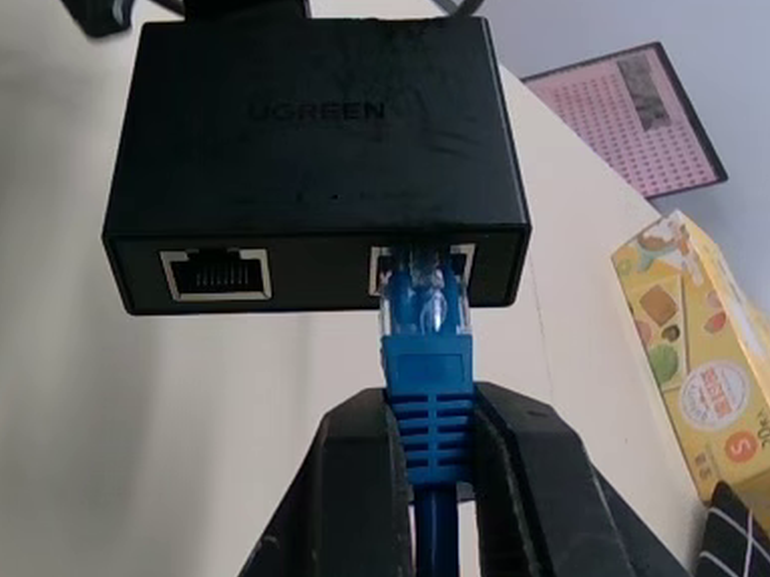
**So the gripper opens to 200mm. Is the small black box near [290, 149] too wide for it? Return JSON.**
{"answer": false}

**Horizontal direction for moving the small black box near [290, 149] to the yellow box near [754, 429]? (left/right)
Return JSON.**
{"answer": "right"}

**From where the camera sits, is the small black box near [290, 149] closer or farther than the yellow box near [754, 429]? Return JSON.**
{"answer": "closer"}

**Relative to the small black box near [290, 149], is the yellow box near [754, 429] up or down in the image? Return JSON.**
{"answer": "down"}

